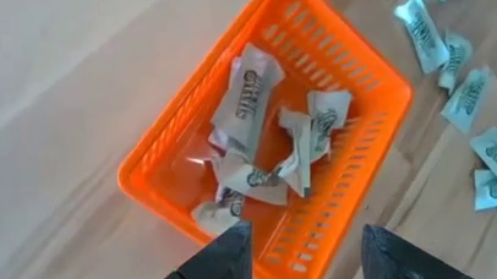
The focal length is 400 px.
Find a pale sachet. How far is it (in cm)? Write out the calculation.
Location: (411, 12)
Endpoints: (406, 1), (438, 66)
Size in the image = √((438 − 406)² + (66 − 1)²) = 72 px
Actual size ≈ 6.1 cm
Distance = focal length × actual size ÷ size in the image = 400 × 6.1 ÷ 72 = 33.9 cm
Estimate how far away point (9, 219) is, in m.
0.197
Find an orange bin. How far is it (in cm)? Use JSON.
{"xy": [289, 21], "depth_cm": 24.4}
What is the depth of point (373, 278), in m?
0.095
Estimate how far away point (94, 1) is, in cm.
22.5
